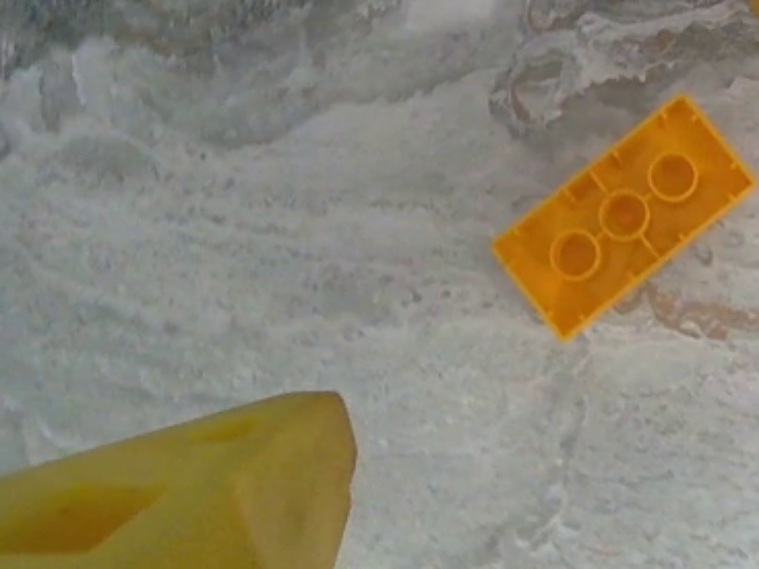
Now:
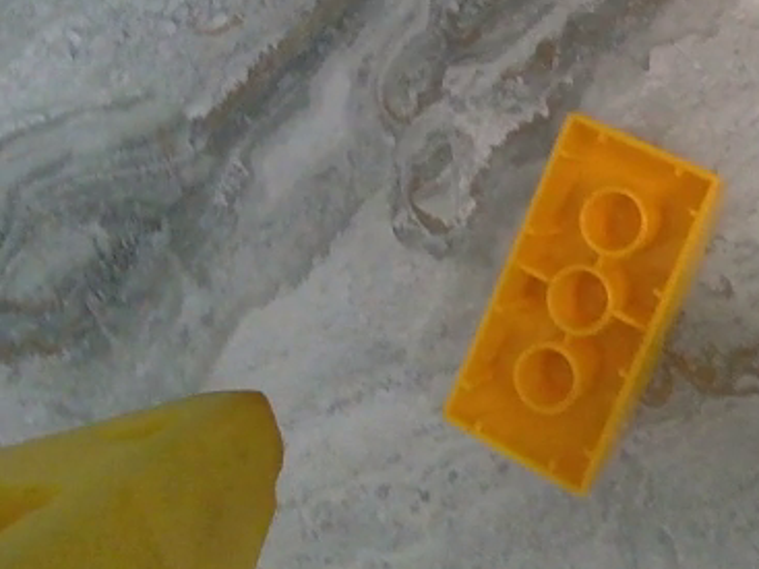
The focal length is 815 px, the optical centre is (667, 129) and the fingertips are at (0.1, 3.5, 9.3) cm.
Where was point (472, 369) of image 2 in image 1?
[525, 224]
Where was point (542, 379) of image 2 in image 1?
[569, 254]
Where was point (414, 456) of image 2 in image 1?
[422, 266]
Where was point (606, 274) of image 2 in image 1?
[650, 207]
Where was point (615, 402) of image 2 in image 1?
[617, 292]
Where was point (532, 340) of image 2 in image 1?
[577, 225]
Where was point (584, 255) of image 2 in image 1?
[641, 188]
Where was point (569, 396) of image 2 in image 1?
[585, 274]
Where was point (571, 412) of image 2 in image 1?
[581, 285]
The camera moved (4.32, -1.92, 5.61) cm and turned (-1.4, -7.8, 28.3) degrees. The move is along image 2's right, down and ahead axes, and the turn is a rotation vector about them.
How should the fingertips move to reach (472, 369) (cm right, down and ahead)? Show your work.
Same point in image 1: (525, 224)
Lens distortion: small
Corrected for the turn = (525, 224) rotated by (1.4, 7.8, -28.3) degrees = (689, 232)
Shift in x = 689 − 472 = 217 px
Pixels from centre = 689 − 667 = 22 px
Depth = (focal length × move right − pixels from centre × move ahead) / shift = (815 × 4.32 − 22 × 5.61) / 217 = (3520.8 − 123.42) / 217 = 3397.38 / 217 = 15.7 cm
Right of the camera = (x − centre x) × depth / focal length = (472 − 667) × 15.7 / 815 = -3.8 cm
Down from the camera = (y − centre y) × depth / focal length = (369 − 129) × 15.7 / 815 = 4.6 cm
From the fingertips = (right, down, depth) − fingertips = (-3.8, 4.6, 15.7) − (0.1, 3.5, 9.3) = (-3.9, 1.1, 6.4) cm
If I closed now, would that point be between the fingertips? no
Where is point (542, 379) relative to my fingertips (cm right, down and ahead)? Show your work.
Same point in image 1: (569, 254)
Lens distortion: small
Corrected for the turn = (569, 254) rotated by (1.4, 7.8, -28.3) degrees = (742, 239)
Shift in x = 742 − 542 = 200 px
Pixels from centre = 742 − 667 = 75 px
Depth = (focal length × move right − pixels from centre × move ahead) / shift = (815 × 4.32 − 75 × 5.61) / 200 = (3520.8 − 420.75) / 200 = 3100.05 / 200 = 15.5 cm
Right of the camera = (x − centre x) × depth / focal length = (542 − 667) × 15.5 / 815 = -2.4 cm
Down from the camera = (y − centre y) × depth / focal length = (379 − 129) × 15.5 / 815 = 4.8 cm
From the fingertips = (right, down, depth) − fingertips = (-2.4, 4.8, 15.5) − (0.1, 3.5, 9.3) = (-2.5, 1.3, 6.2) cm
If I closed now, would that point be between the fingertips? no
